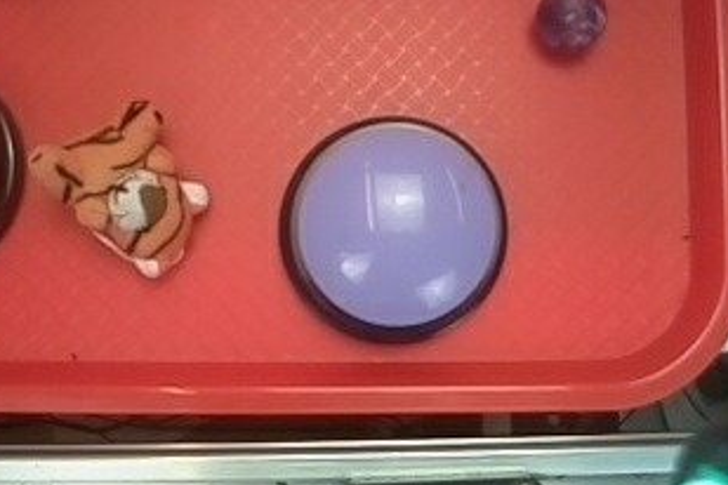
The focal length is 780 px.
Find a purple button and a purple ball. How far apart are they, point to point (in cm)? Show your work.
Purple button: at (392, 227), depth ≈ 28.2 cm
Purple ball: at (571, 20), depth ≈ 29.4 cm
Offset across the image ≈ 10.5 cm
Depth offset = 29.4 − 28.2 = 1.2 cm
Distance = √(offset across the image² + depth offset²) = √(10.5² + 1.2²) = 10.6 cm
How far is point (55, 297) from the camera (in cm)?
30.6
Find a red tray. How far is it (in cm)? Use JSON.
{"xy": [703, 48], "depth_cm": 31.2}
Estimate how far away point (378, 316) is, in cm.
28.6
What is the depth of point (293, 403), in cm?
29.9
